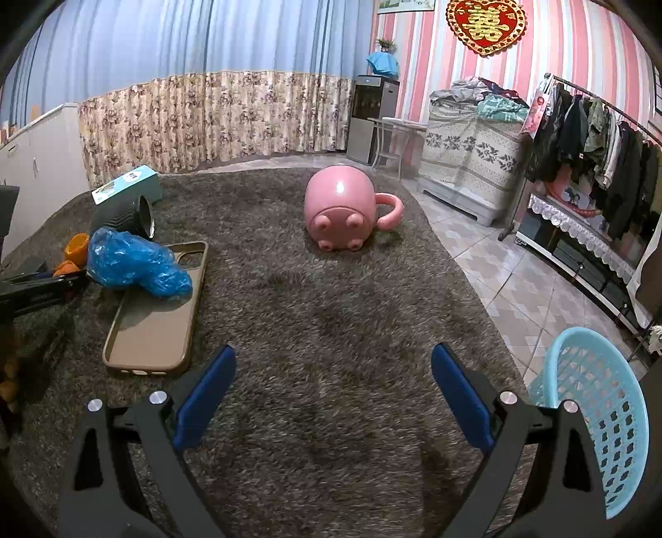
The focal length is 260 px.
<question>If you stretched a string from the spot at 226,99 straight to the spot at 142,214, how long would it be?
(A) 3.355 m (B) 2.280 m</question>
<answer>B</answer>
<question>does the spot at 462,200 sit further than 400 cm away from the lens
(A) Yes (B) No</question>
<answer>B</answer>
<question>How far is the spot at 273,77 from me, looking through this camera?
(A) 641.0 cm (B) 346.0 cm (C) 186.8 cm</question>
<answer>C</answer>
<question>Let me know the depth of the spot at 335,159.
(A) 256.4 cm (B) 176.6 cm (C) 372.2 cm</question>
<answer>A</answer>
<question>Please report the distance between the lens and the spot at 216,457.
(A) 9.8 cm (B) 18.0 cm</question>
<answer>A</answer>
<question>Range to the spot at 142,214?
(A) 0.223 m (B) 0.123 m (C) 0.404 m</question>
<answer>A</answer>
